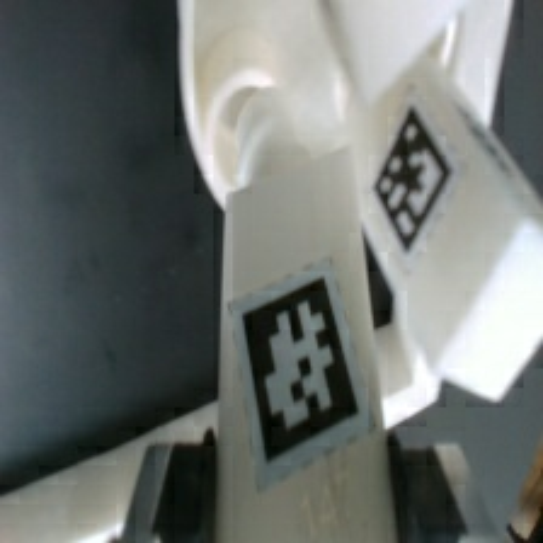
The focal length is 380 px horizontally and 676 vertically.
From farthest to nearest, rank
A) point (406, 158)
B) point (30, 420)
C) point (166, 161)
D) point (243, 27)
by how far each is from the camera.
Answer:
point (30, 420), point (166, 161), point (243, 27), point (406, 158)

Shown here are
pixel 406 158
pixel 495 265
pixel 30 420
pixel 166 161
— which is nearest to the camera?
pixel 495 265

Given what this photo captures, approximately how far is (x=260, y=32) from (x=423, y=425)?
0.243 meters

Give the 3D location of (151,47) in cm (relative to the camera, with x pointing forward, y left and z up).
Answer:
(15.3, 4.9, 4.9)

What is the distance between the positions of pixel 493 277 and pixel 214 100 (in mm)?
94

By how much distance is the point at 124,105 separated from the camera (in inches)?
6.27

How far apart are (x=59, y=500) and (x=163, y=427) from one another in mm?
63

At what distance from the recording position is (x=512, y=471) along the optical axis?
39.7 centimetres

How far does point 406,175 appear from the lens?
0.128 meters

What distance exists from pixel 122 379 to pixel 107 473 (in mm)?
39

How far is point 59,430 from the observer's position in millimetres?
220

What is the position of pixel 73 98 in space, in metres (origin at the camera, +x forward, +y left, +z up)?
(0.153, 0.080, 0.038)

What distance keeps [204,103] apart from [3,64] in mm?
77

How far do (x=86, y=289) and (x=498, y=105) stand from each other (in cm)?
22.1

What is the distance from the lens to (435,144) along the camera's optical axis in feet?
0.396

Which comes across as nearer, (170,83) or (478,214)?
(478,214)

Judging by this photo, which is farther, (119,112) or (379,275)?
(379,275)

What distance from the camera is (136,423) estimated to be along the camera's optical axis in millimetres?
233

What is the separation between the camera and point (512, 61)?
0.652ft

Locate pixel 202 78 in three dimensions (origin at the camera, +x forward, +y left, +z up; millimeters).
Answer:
(140, 27, 39)

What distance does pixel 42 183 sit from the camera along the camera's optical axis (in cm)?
16.3

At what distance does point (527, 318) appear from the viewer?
11.7 centimetres

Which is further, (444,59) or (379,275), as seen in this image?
(379,275)
